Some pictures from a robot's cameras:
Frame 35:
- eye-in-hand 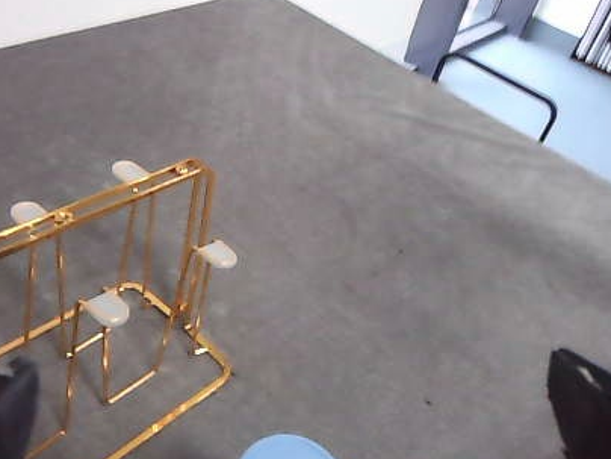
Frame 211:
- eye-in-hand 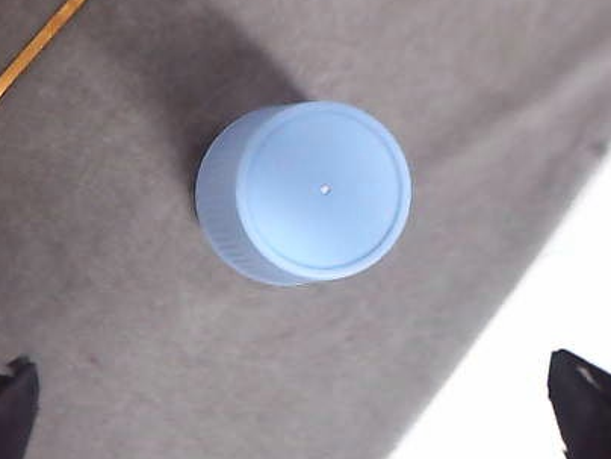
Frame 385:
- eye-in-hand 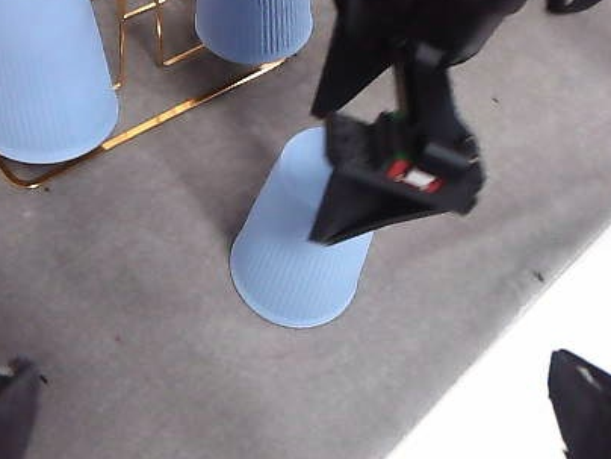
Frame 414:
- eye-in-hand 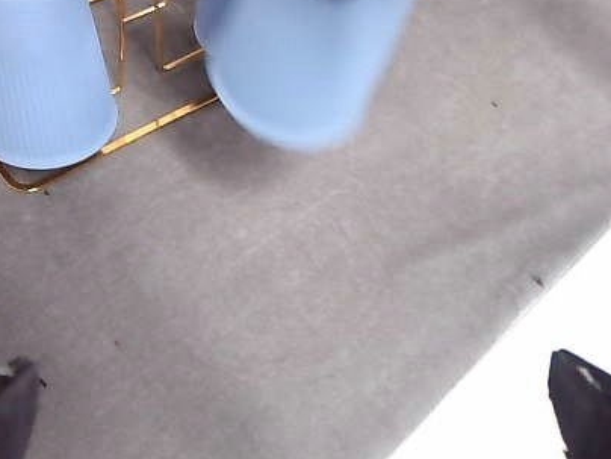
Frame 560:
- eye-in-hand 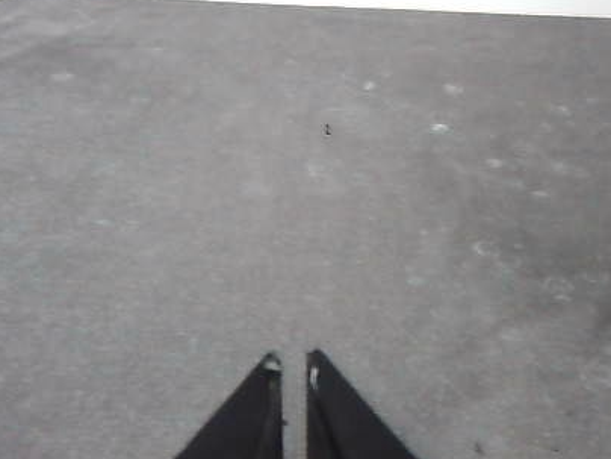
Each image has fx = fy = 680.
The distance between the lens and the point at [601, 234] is 0.372 m.
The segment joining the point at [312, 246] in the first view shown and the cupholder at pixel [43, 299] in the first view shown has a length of 0.267 m.
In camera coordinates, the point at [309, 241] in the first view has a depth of 0.713 m.
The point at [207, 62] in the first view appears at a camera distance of 0.942 m.
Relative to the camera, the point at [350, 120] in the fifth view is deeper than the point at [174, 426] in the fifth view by 0.218 m.
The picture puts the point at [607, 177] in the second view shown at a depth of 0.368 m.
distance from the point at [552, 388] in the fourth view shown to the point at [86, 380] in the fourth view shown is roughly 0.309 m
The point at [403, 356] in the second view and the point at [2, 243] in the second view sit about 0.204 m from each other.
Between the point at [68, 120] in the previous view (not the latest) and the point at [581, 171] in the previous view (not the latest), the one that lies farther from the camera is the point at [581, 171] in the previous view (not the latest).
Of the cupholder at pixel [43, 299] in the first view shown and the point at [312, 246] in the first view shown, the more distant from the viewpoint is the point at [312, 246] in the first view shown.
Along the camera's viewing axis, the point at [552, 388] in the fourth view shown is 0.122 m out.
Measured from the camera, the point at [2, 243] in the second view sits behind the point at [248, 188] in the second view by 0.111 m.
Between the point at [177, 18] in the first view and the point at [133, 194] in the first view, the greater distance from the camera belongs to the point at [177, 18] in the first view.
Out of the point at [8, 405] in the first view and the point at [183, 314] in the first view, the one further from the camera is the point at [183, 314] in the first view.
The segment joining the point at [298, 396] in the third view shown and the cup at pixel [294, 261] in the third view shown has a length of 0.081 m.
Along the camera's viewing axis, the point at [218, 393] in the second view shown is 0.340 m out.
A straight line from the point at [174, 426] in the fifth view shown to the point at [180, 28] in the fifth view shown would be 0.469 m long.
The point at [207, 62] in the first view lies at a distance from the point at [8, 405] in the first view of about 0.875 m.
